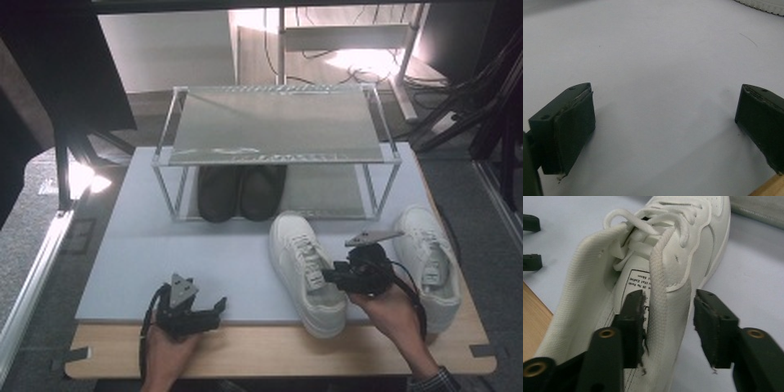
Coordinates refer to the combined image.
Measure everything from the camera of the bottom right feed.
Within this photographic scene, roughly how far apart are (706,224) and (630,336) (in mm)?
107

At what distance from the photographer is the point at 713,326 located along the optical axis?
7.6cm

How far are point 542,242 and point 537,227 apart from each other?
3.2cm

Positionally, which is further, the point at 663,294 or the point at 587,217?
the point at 587,217

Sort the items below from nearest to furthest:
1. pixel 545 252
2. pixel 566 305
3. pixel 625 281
pixel 566 305, pixel 625 281, pixel 545 252

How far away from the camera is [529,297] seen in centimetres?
25.1

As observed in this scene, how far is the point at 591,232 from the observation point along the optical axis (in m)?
0.26

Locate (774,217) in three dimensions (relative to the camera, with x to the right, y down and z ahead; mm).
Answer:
(142, -89, 205)

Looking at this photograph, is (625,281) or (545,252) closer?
(625,281)

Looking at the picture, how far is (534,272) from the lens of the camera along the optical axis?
0.25 metres

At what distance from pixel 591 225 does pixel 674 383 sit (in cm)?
24.3

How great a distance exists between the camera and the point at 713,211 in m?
0.15

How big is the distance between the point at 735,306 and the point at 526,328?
0.25 metres

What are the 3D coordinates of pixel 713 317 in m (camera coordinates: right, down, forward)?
(0.026, 0.010, 0.076)

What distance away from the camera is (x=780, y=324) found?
0.519 feet

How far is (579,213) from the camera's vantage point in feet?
0.95

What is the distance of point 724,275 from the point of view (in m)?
0.19
